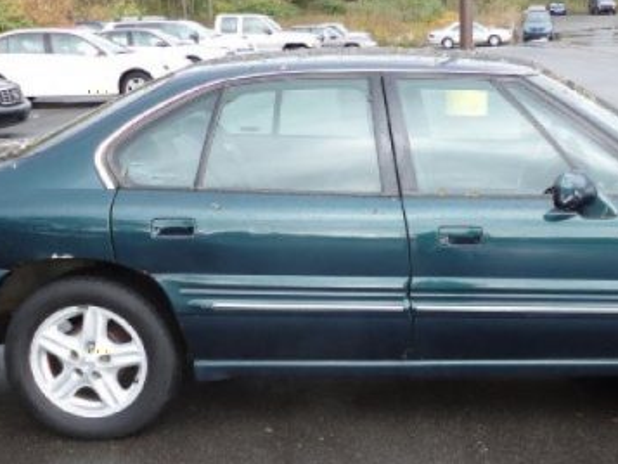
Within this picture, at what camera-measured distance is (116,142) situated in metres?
4.08

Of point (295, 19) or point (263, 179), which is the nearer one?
point (263, 179)

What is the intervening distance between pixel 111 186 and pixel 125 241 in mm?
244

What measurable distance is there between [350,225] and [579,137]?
1.00 meters

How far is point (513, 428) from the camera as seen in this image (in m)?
3.99

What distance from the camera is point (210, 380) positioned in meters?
4.10

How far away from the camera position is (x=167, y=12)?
71.7m

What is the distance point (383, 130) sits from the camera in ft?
12.9

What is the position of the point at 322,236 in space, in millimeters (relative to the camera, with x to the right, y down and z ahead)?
(59, 18, 3821)

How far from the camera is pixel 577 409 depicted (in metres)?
4.16

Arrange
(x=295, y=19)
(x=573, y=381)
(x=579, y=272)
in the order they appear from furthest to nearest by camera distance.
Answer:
(x=295, y=19)
(x=573, y=381)
(x=579, y=272)

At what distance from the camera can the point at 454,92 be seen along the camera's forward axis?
3956 millimetres

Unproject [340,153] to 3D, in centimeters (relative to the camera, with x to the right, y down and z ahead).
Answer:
(13, -32, 395)

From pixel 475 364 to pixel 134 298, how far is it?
140 centimetres

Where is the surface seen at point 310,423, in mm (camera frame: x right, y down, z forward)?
(11, 830, 4185)

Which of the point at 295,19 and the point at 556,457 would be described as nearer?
the point at 556,457

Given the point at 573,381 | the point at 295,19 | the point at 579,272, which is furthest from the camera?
the point at 295,19

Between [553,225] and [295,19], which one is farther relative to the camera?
[295,19]

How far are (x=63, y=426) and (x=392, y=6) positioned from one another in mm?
53222

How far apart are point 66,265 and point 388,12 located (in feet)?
171

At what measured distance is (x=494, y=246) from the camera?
371 cm

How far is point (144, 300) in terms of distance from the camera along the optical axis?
4023 mm

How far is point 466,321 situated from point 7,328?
1.91m
